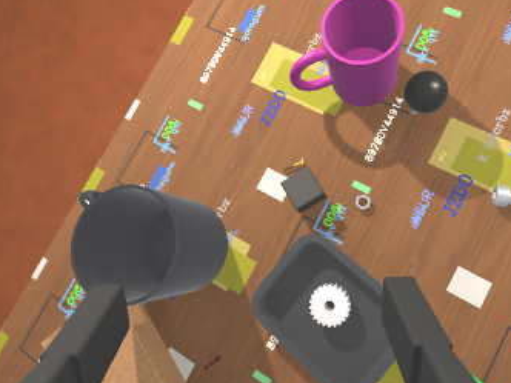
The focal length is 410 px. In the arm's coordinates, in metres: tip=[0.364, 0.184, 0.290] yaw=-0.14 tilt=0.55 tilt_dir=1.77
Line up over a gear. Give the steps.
Gear: pixel (330, 313)
Where the gripper would land: (327, 270)
Gap right in the image ~ 0.003 m
Gap up in the image ~ -0.035 m
Image right, in the arm's axes = (cos(yaw), sin(yaw)) = (cos(-0.14), sin(-0.14)) = (0.990, -0.140)
Image up, in the arm's axes = (-sin(yaw), cos(yaw)) = (0.140, 0.990)
Move = gap right * image right + gap up * image up = 0.003 * (0.990, -0.140) + (-0.035) * (0.140, 0.990) = (-0.002, -0.035) m
New position = tip + move = (0.364, 0.184) + (-0.002, -0.035) = (0.362, 0.149) m
Length of the move = sqrt((-0.002)**2 + (-0.035)**2) = 0.035 m
Lined up before moving (within 0.02 m)? 0.035 >= 0.02, so no
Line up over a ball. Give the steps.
Ball: pixel (425, 91)
Where the gripper would land: (327, 270)
Gap right in the image ~ 0.098 m
Gap up in the image ~ 0.153 m
Image right, in the arm's axes = (cos(yaw), sin(yaw)) = (cos(-0.14), sin(-0.14)) = (0.990, -0.140)
Image up, in the arm's axes = (-sin(yaw), cos(yaw)) = (0.140, 0.990)
Move = gap right * image right + gap up * image up = 0.098 * (0.990, -0.140) + 0.153 * (0.140, 0.990) = (0.118, 0.138) m
New position = tip + move = (0.364, 0.184) + (0.118, 0.138) = (0.482, 0.322) m
Length of the move = sqrt(0.118**2 + 0.138**2) = 0.182 m
Lined up before moving (within 0.02 m)? 0.182 >= 0.02, so no
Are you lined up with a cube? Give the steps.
Cube: pixel (303, 189)
Where the gripper would land: (327, 270)
Gap right in the image ~ -0.015 m
Gap up in the image ~ 0.073 m
Image right, in the arm's axes = (cos(yaw), sin(yaw)) = (cos(-0.14), sin(-0.14)) = (0.990, -0.140)
Image up, in the arm's axes = (-sin(yaw), cos(yaw)) = (0.140, 0.990)
Move = gap right * image right + gap up * image up = -0.015 * (0.990, -0.140) + 0.073 * (0.140, 0.990) = (-0.005, 0.074) m
New position = tip + move = (0.364, 0.184) + (-0.005, 0.074) = (0.359, 0.258) m
Length of the move = sqrt((-0.005)**2 + 0.074**2) = 0.074 m
Lined up (within 0.02 m)? 0.074 >= 0.02, so no
